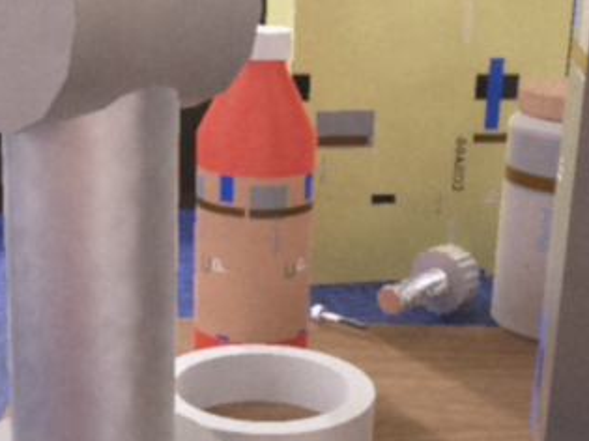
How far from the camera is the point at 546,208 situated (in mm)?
609

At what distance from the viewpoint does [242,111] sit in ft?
1.82

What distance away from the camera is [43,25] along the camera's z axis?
32.8cm

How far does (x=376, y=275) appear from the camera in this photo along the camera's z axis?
731 mm
